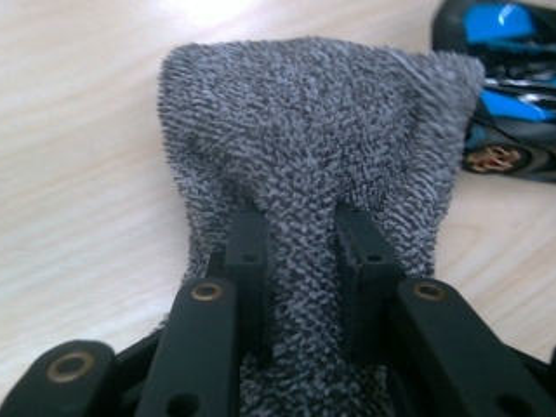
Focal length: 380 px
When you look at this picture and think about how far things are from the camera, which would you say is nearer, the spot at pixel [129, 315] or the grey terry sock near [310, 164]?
Closer: the grey terry sock near [310, 164]
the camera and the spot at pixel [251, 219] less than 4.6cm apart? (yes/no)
No
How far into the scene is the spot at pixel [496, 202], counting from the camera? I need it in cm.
Close to 14.9cm.
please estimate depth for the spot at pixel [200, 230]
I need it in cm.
I'd say 9.4cm.
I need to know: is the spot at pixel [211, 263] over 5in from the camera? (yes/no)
No
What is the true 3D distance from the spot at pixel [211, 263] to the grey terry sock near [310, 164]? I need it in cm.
Around 3.3cm, point to point.
